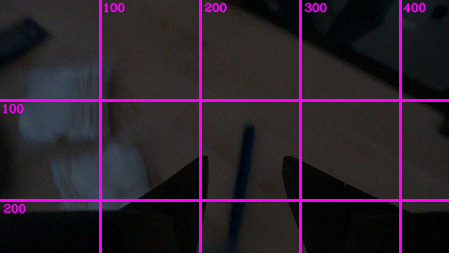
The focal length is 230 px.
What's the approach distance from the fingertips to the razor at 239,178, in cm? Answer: 7.0
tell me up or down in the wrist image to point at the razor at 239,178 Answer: down
